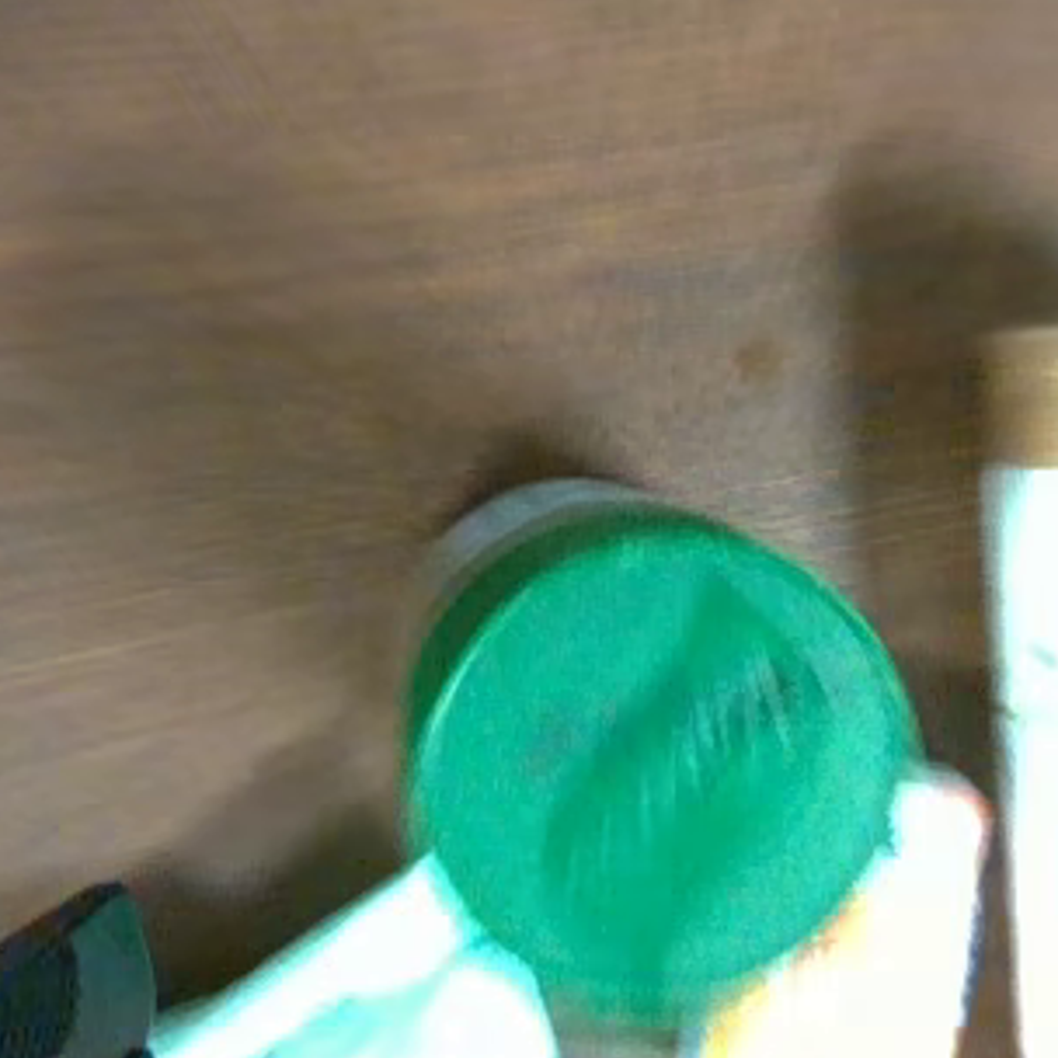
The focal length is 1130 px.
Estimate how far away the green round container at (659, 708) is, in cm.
14.3
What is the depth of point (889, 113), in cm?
22.6
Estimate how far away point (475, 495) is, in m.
0.218
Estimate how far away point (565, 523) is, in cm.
15.9
